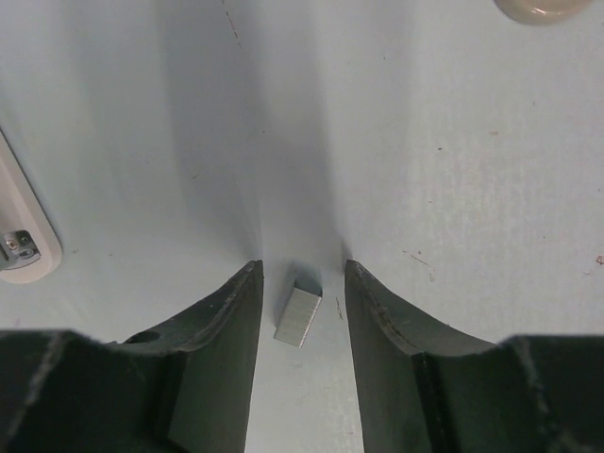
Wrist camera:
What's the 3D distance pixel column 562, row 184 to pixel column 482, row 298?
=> 5.3 centimeters
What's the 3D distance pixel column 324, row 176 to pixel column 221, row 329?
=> 8.0 centimeters
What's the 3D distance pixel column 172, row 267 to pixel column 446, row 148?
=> 12.3 centimeters
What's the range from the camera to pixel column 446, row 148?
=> 13.7 centimeters
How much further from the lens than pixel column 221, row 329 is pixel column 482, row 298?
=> 6.9 centimeters
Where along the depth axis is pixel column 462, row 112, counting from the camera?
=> 13.3 centimeters
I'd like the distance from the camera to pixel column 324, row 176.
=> 14.4 centimeters
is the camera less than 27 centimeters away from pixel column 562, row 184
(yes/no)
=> Yes
